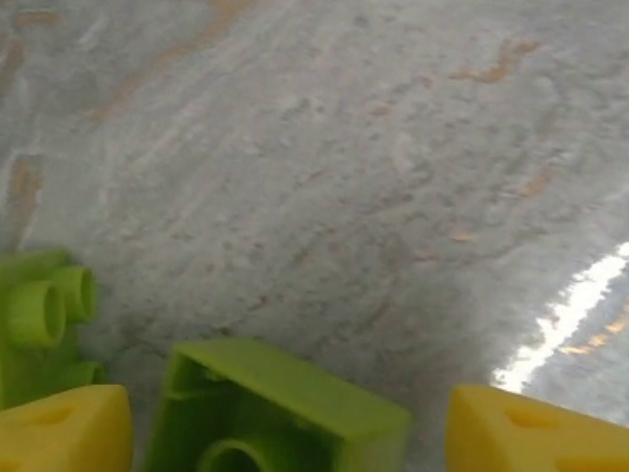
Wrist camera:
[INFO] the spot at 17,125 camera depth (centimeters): 11.3
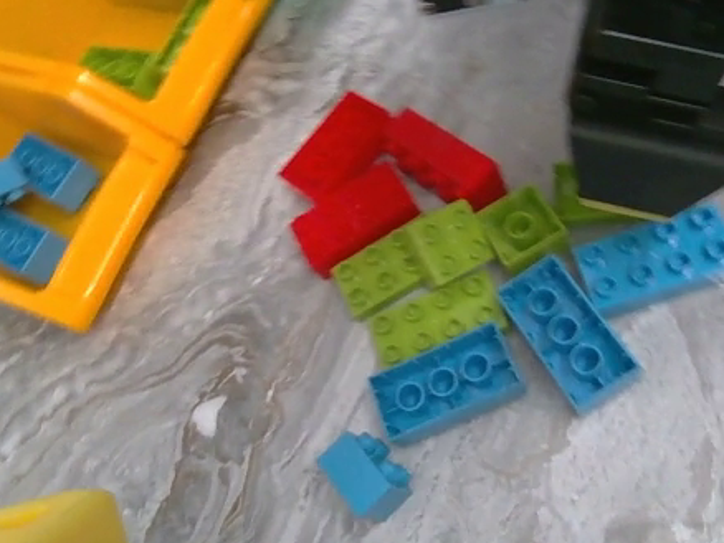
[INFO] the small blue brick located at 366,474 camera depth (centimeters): 27.0
